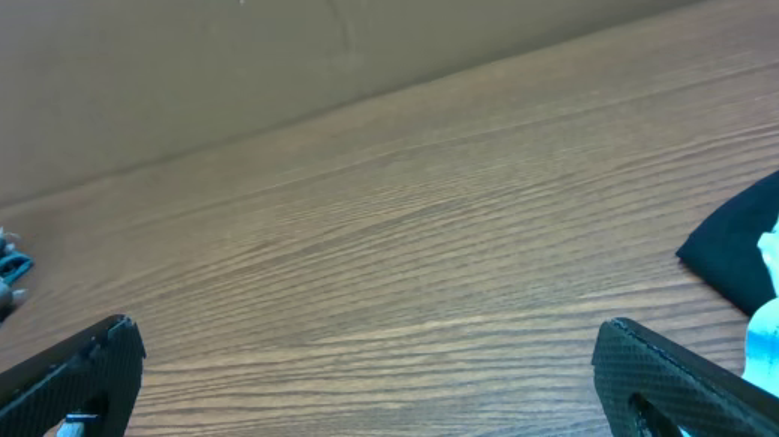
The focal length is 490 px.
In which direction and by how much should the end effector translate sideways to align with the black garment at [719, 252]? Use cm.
Probably 19.2 centimetres right.

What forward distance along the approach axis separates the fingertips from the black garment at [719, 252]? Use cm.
Estimated 14.9 centimetres.

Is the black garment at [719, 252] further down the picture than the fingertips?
No.

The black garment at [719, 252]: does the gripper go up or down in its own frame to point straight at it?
It's down in the gripper's frame.

